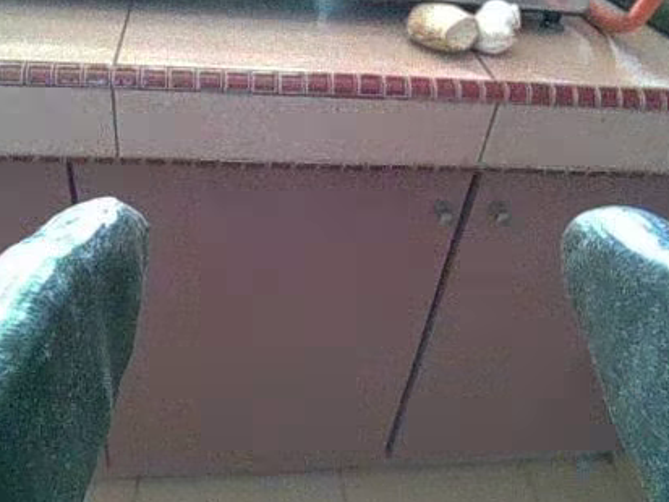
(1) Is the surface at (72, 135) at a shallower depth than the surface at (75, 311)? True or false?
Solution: False.
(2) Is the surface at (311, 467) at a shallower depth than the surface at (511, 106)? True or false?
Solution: False.
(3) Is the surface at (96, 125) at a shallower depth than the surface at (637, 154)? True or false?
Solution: True.
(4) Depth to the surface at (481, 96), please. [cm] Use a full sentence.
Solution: From the viewpoint of this photo, the surface at (481, 96) is 50.6cm away.
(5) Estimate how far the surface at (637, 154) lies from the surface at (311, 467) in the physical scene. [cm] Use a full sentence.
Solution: Going straight from the surface at (311, 467) to the surface at (637, 154) covers 60.2cm.
